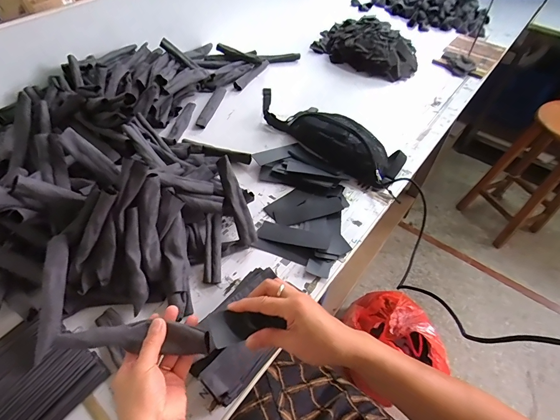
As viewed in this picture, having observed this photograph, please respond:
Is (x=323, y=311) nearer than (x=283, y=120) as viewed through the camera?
Yes

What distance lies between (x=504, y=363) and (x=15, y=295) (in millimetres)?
1590

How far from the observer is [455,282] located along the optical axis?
58.40 inches

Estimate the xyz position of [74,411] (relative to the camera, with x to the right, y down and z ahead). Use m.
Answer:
(-0.304, 0.298, 0.482)

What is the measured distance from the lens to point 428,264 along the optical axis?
156.3 cm

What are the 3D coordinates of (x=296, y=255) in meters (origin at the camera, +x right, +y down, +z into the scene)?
(0.032, 0.091, 0.654)

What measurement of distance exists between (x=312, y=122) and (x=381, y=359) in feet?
2.03

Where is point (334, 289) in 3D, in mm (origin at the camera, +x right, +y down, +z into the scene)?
(205, 298, 1226)

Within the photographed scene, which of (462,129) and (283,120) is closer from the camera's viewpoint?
(283,120)

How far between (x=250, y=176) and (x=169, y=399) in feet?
1.73

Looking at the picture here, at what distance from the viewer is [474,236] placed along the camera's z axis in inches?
65.19

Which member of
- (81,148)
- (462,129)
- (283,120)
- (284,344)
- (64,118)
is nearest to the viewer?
(284,344)

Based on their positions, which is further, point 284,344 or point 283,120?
point 283,120

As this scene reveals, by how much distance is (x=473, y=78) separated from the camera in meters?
1.14

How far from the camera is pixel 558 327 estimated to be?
4.516 ft

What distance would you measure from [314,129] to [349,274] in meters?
0.63

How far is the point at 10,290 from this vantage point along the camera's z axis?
55.6cm

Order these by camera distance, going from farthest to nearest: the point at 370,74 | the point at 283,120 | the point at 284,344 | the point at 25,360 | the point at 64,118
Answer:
the point at 370,74, the point at 283,120, the point at 64,118, the point at 25,360, the point at 284,344

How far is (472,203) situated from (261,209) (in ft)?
4.83

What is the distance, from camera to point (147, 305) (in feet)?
1.89

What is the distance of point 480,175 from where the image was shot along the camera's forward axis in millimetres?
2003

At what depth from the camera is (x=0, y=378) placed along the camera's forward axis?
1.489 ft

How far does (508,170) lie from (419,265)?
819mm
